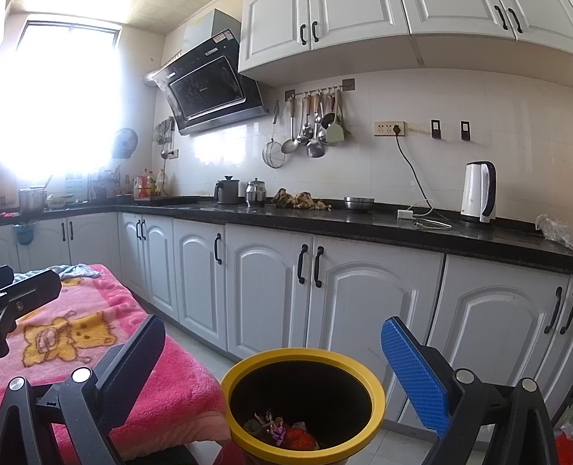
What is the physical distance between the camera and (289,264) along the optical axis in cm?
88.0

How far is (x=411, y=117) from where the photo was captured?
3.573 ft

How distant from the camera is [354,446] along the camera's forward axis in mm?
257

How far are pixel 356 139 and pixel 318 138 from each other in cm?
20.7

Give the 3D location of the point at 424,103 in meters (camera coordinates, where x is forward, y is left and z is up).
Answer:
(1.039, -0.659, 0.615)

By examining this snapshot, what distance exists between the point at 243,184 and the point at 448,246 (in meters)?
1.376

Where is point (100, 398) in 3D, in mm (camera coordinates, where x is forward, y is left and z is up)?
(57, 59, -52)

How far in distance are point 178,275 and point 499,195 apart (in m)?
1.594

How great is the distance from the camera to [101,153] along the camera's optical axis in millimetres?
1960

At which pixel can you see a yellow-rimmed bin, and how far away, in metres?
[304,399], 0.488 metres

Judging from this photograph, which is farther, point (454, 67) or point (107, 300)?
point (454, 67)

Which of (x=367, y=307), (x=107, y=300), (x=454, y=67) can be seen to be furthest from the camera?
(x=454, y=67)

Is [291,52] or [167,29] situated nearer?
[291,52]

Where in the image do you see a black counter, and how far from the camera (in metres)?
(407, 229), 0.634 metres

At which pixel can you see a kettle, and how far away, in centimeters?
(479, 192), 80.0 centimeters

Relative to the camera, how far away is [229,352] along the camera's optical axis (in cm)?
116.9

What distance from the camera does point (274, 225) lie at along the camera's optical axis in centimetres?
88.2

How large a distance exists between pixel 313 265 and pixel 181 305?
0.866m

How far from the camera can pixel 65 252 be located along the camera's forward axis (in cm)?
138.1

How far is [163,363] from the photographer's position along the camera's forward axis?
0.350 m
